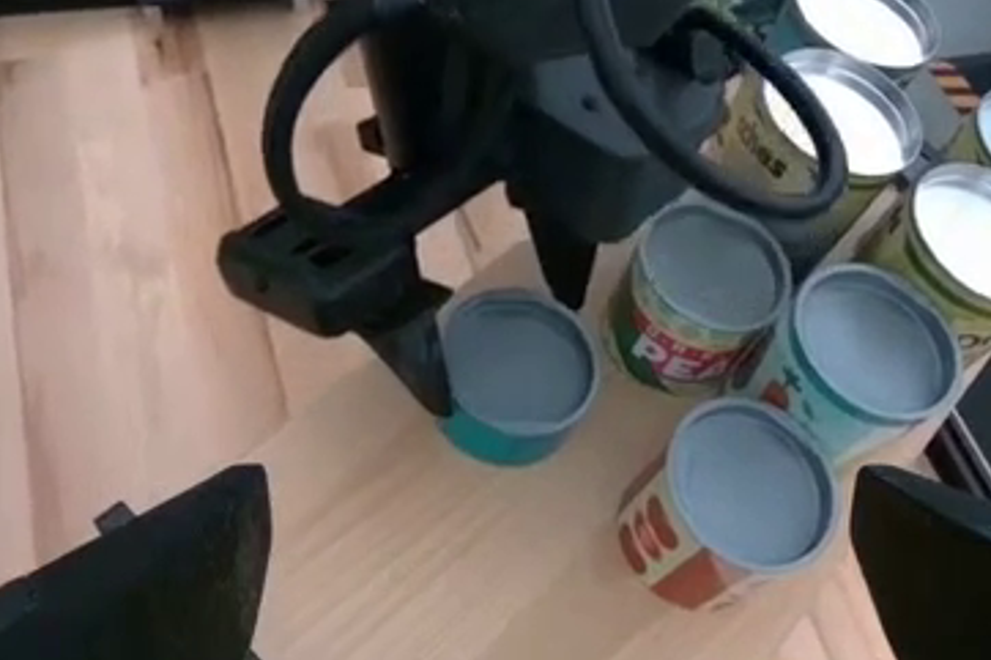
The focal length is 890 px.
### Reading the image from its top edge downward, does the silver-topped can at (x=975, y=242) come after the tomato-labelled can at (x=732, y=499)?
No

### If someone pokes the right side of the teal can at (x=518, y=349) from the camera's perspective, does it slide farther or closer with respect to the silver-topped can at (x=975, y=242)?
Farther

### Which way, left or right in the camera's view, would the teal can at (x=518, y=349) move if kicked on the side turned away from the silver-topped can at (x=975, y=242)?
Right

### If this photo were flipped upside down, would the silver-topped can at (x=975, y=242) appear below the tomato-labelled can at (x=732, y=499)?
Yes

